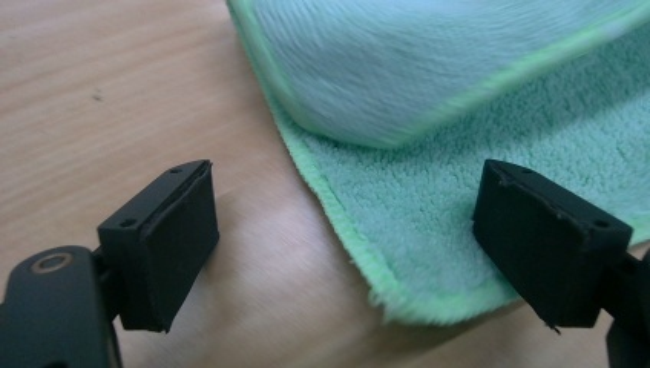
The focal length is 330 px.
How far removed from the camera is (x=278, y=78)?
0.097 meters

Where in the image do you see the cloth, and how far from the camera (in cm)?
(474, 92), 9.1 cm

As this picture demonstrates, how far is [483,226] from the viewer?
0.089m

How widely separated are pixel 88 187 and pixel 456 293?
0.382ft

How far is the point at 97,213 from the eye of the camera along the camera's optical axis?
10.4 cm

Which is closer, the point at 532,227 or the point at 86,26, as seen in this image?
the point at 532,227

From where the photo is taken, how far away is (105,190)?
10.7 cm

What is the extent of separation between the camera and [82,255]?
6.3 cm

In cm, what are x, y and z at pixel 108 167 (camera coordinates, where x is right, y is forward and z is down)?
(-7.3, 11.1, -0.6)

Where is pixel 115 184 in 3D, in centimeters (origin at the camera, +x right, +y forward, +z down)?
(-6.9, 10.8, 0.0)

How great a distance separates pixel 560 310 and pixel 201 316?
0.285ft

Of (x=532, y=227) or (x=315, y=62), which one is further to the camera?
(x=315, y=62)

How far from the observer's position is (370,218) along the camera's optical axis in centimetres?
9.4

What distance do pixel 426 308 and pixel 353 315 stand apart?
0.81 inches

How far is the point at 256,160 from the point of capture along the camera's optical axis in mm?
112

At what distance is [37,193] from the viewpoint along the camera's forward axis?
0.349 ft

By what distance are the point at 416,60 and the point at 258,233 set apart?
0.223 feet
